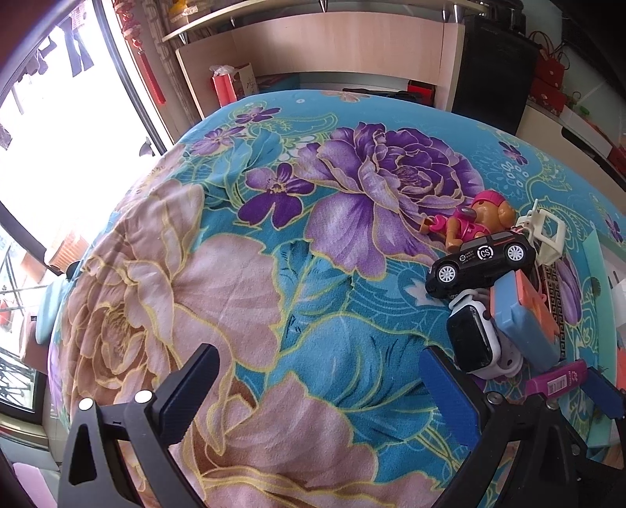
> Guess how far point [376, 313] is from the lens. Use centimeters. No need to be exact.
14
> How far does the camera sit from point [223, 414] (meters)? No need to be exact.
0.12
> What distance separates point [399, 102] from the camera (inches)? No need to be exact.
11
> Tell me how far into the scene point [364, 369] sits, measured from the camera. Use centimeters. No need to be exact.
13
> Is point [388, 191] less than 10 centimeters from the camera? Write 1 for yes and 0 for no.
0
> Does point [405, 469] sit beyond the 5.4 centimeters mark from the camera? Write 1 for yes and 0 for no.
1
